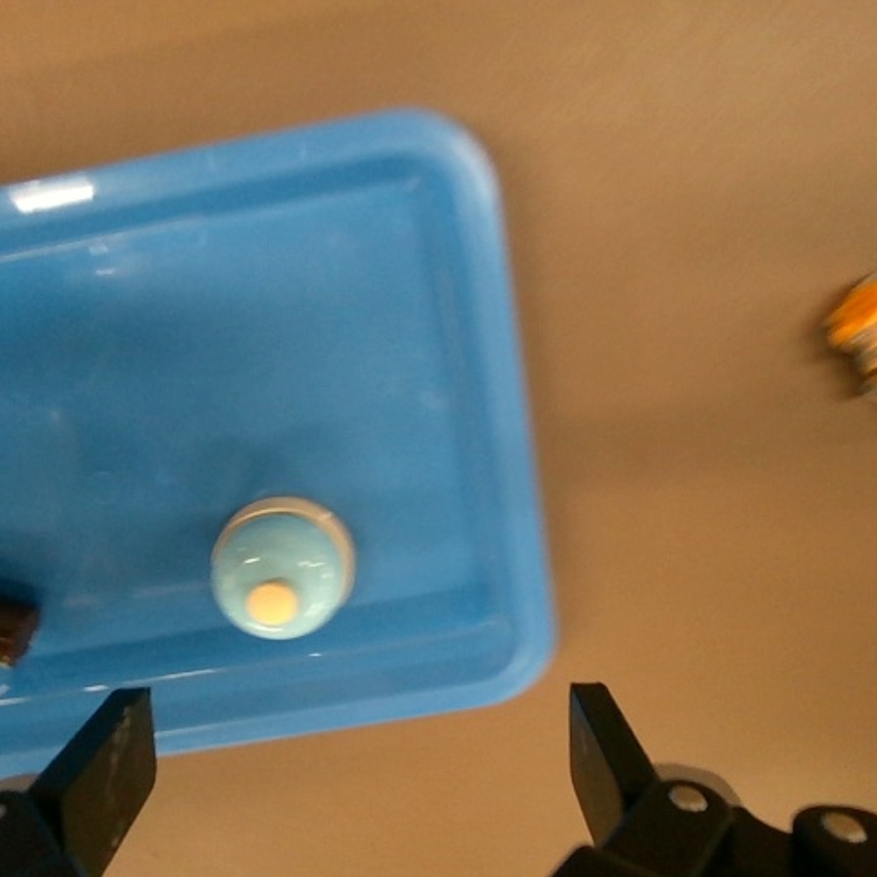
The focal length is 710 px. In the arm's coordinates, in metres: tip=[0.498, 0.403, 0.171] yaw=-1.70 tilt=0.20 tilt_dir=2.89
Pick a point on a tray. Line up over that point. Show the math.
Tray: at (84, 364)
Where the gripper would land: (388, 456)
Offset right in the picture ≈ -0.133 m
Offset up in the picture ≈ 0.046 m
Picture right, in the arm's axes = (cos(yaw), sin(yaw)) = (cos(-1.70), sin(-1.70)) = (-0.129, -0.992)
Picture up, in the arm's axes = (-sin(yaw), cos(yaw)) = (0.992, -0.129)
Move = offset right × picture right + offset up × picture up = -0.133 × (-0.129, -0.992) + 0.046 × (0.992, -0.129) = (0.063, 0.126) m
Target = tip + move = (0.498, 0.403) + (0.063, 0.126) = (0.561, 0.529) m
Length of the move = √(0.063² + 0.126²) = 0.141 m
Lined up to begin with (within 0.02 m)? 0.141 ≥ 0.02, so no
